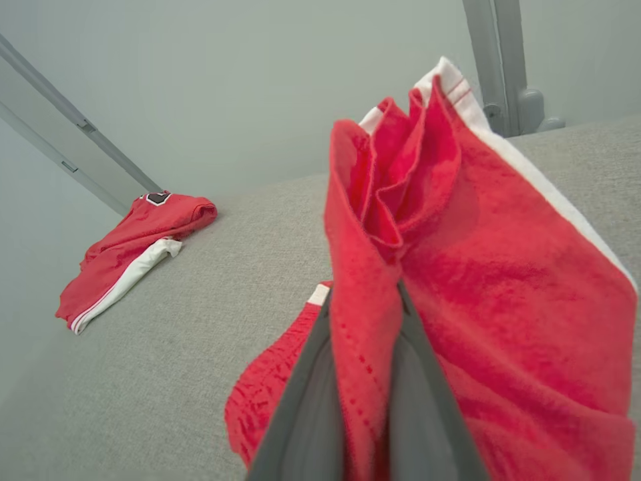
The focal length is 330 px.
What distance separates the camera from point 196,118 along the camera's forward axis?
2.645 feet

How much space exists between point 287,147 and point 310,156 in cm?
5.9

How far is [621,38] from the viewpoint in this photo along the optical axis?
1.340ft

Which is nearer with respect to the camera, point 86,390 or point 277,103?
point 86,390

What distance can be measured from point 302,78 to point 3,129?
72.4cm

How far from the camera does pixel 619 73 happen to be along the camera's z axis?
0.440 meters

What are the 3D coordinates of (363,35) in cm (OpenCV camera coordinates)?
(7.2, -34.0, 53.7)

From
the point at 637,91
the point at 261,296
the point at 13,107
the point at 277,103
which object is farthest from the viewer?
the point at 13,107

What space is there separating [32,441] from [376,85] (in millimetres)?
668

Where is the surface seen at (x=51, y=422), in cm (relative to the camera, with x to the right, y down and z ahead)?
(-26.5, 18.0, 34.0)

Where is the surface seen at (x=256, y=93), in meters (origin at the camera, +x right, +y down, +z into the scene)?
(-0.131, -0.305, 0.696)

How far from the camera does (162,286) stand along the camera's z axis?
0.394 m

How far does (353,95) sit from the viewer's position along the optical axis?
0.624 meters

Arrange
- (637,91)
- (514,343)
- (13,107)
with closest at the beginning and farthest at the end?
(514,343), (637,91), (13,107)

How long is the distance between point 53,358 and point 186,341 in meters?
0.254

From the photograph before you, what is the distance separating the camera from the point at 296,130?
2.417ft

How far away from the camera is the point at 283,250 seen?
320 mm

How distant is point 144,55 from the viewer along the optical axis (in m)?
0.715

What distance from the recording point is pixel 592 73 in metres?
0.455

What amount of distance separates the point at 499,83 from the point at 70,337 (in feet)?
2.387

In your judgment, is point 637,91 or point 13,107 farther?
point 13,107

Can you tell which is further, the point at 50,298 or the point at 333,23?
the point at 50,298

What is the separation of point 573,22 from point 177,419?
0.661 meters
